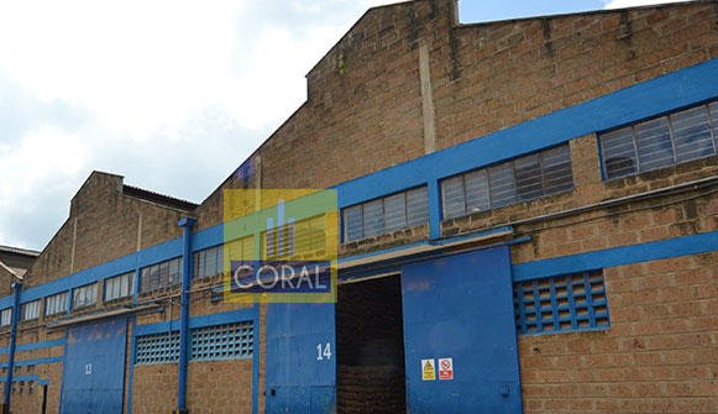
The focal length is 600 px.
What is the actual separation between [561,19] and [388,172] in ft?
15.5

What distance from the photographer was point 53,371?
2423cm

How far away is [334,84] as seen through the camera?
54.3 ft

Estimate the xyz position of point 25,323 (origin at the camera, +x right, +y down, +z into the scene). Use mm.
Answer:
(-16381, 5676, 27217)

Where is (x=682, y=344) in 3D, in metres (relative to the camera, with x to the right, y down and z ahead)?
(4.93, 2.16, 9.92)

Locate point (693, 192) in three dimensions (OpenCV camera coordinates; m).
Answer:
(5.21, -0.19, 10.34)

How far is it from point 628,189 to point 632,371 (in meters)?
3.05

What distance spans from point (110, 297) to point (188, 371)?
6.50 metres

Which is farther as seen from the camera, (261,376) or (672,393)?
(261,376)

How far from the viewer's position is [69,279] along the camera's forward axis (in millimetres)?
24821

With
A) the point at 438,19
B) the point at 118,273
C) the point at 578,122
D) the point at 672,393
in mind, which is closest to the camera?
the point at 672,393

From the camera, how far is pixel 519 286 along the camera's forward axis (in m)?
11.9

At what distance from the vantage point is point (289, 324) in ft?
51.4

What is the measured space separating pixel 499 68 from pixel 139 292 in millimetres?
14495

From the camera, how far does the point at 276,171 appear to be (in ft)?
57.3

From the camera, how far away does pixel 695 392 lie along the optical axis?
9651mm

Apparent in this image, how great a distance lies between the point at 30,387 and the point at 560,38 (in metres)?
25.9

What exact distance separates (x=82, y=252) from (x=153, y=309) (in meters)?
7.02

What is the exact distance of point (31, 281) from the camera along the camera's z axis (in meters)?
27.7

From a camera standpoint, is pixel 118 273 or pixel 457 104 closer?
pixel 457 104

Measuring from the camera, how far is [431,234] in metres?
13.3

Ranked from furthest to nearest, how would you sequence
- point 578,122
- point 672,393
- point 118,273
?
point 118,273 > point 578,122 > point 672,393
